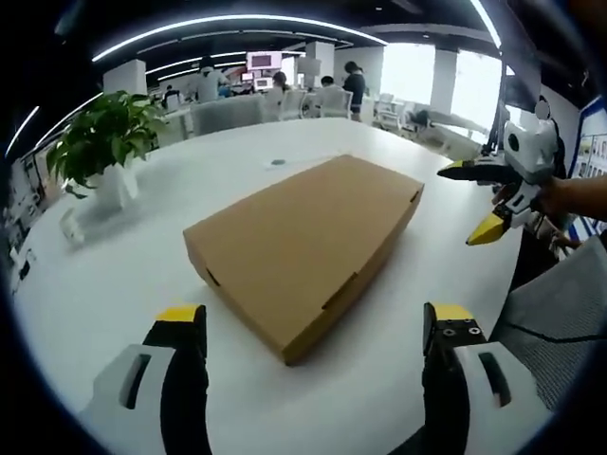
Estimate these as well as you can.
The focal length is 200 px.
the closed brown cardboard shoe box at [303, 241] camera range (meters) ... 0.175
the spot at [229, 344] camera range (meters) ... 0.173
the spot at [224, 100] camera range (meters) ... 0.888
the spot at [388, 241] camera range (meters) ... 0.196
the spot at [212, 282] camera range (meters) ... 0.157
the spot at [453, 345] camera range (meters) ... 0.060
